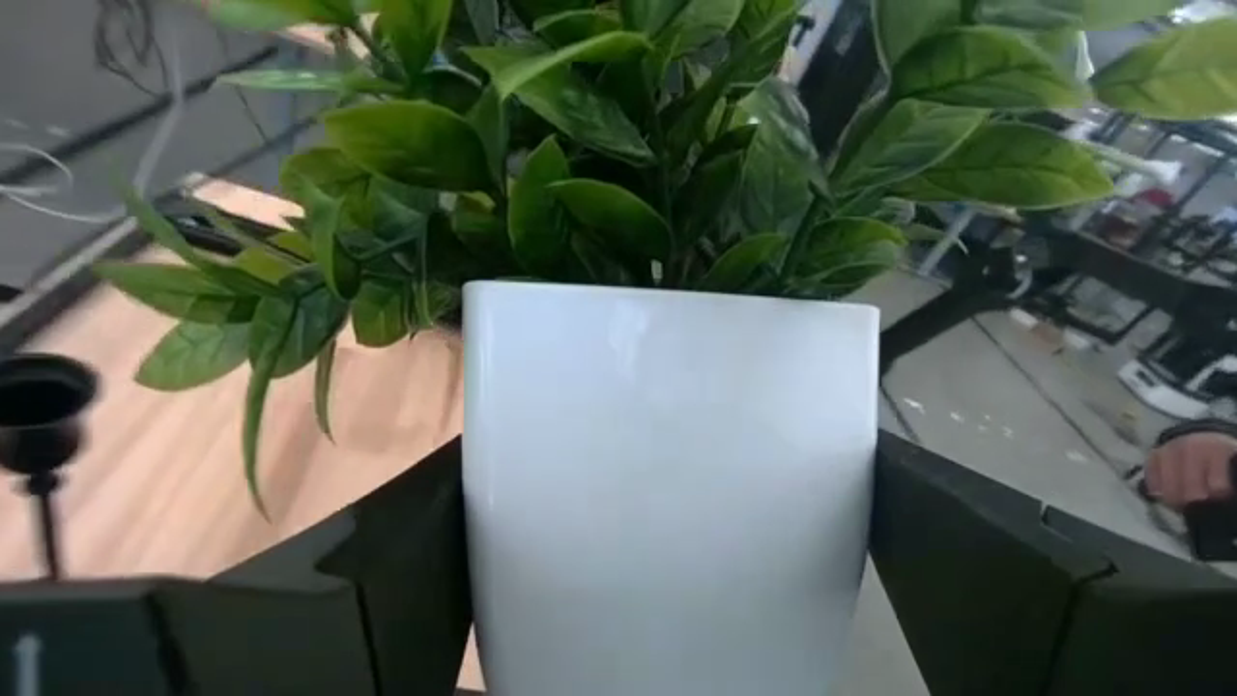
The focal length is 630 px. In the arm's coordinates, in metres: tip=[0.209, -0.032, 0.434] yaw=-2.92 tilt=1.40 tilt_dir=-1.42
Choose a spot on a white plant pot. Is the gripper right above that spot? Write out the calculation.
White plant pot: at (667, 482)
Spot straight below the gripper: (681, 463)
Gap right in the picture ≈ -0.011 m
Gap up in the picture ≈ -0.024 m
Picture right, in the arm's axes = (cos(yaw), sin(yaw)) = (cos(-2.92), sin(-2.92)) = (-0.976, -0.220)
Picture up, in the arm's axes = (-sin(yaw), cos(yaw)) = (0.220, -0.976)
Move = gap right × picture right + gap up × picture up = -0.011 × (-0.976, -0.220) + (-0.024) × (0.220, -0.976) = (0.005, 0.026) m
New position = tip + move = (0.209, -0.032) + (0.005, 0.026) = (0.214, -0.006) m
Length of the move = √(0.005² + 0.026²) = 0.026 m
Lined up (within 0.02 m)? 0.026 ≥ 0.02, so no
